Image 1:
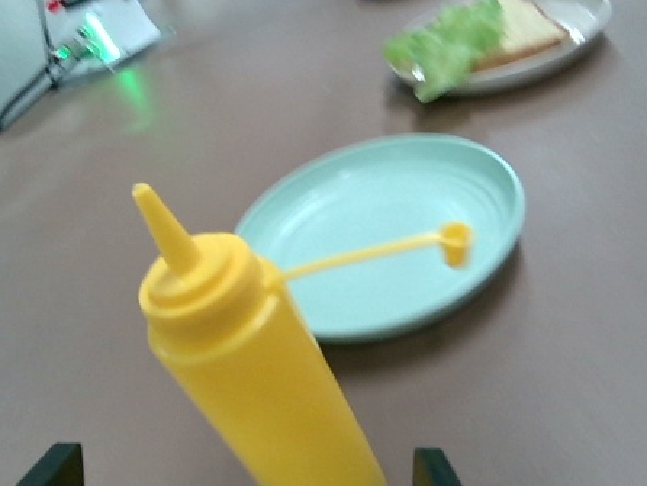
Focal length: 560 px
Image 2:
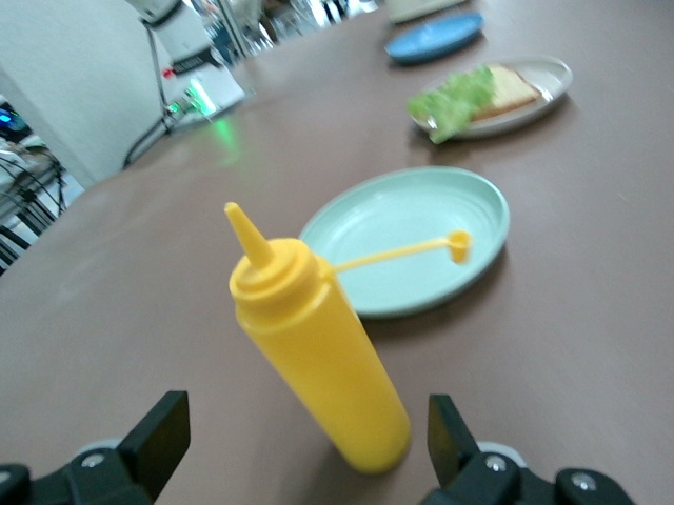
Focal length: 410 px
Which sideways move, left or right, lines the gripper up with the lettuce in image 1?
right
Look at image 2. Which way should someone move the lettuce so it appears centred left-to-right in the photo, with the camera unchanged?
left
